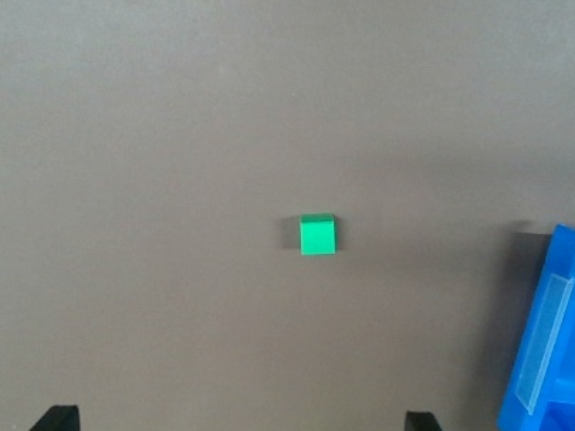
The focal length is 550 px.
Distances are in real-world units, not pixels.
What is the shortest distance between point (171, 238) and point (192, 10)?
0.238 meters

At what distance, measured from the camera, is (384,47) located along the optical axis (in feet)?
1.816

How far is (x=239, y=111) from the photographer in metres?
0.572

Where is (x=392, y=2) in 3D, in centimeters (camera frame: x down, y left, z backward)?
(-20.7, -10.2, -54.3)

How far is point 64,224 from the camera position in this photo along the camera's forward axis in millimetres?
605

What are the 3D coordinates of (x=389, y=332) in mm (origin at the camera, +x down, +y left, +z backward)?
(135, -117, -628)

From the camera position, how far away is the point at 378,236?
0.601 m

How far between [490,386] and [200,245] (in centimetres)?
37.6

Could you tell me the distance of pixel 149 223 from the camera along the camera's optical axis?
60.3 cm

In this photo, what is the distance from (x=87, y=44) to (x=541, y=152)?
478 millimetres

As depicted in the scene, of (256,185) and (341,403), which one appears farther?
(341,403)

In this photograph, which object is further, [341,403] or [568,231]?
[341,403]

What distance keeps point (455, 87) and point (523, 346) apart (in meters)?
0.290

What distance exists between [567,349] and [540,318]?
9.2cm

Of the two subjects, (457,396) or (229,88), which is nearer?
(229,88)

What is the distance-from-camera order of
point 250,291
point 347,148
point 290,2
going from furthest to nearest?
point 250,291
point 347,148
point 290,2

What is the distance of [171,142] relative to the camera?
1.908 feet

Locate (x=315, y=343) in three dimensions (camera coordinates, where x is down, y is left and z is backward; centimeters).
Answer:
(14.9, -3.3, -63.3)

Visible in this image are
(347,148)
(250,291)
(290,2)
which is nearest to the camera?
(290,2)

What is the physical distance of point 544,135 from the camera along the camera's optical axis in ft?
1.873

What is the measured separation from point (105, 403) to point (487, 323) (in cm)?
46.4

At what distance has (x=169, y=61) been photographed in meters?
0.562

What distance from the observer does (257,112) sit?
1.878ft
